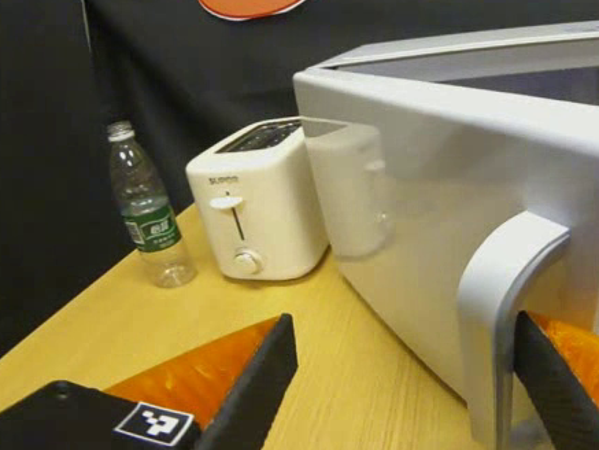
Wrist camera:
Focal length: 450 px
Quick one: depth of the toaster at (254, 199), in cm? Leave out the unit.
42.7
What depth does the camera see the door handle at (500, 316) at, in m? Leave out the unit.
0.122
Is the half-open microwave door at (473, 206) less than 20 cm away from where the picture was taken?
Yes
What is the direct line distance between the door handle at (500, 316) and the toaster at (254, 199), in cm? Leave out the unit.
32.8
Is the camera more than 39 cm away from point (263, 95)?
Yes
